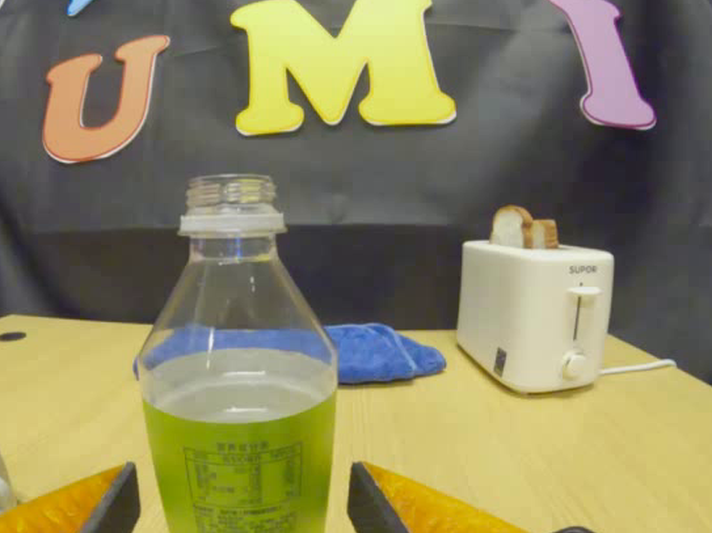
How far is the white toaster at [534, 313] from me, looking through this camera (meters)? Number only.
0.394
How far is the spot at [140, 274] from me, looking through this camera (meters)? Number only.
0.670
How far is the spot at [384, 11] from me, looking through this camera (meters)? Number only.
0.605
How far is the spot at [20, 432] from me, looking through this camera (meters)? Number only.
0.254
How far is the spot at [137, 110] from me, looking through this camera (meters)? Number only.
0.658
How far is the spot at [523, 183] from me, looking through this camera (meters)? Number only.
0.592
